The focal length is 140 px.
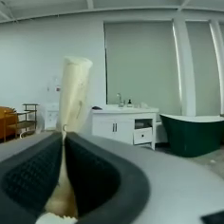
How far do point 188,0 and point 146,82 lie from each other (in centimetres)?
192.7

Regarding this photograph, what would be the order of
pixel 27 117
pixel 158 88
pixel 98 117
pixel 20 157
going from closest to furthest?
1. pixel 20 157
2. pixel 98 117
3. pixel 27 117
4. pixel 158 88

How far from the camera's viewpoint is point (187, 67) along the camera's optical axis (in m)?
2.99

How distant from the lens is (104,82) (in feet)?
9.44

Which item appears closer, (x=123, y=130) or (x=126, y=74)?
(x=123, y=130)

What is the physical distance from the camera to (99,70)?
9.289ft

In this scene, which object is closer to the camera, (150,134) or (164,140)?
(150,134)

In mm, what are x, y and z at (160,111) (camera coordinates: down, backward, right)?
(16, -3142, 1001)

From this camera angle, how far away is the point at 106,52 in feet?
9.30

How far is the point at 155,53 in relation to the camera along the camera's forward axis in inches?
116.62

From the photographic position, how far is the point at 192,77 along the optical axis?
9.938 feet

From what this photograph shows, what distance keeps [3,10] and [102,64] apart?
2584 millimetres

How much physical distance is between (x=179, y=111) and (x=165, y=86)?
0.63 metres

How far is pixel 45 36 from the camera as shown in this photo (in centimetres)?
259.3

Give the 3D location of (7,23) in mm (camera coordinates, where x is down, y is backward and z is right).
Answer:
(-2099, -2402, -2537)

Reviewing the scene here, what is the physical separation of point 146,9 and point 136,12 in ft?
0.90

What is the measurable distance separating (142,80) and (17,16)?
10.540 ft

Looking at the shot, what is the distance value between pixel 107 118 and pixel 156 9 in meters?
2.60

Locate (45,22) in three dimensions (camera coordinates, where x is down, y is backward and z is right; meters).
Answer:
(-1.993, -2.546, -1.419)

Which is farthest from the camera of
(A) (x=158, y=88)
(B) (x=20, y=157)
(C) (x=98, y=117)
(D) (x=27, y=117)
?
(A) (x=158, y=88)

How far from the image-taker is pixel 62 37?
2.65 metres

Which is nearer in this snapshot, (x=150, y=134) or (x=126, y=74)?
(x=150, y=134)

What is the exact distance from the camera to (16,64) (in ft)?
8.50
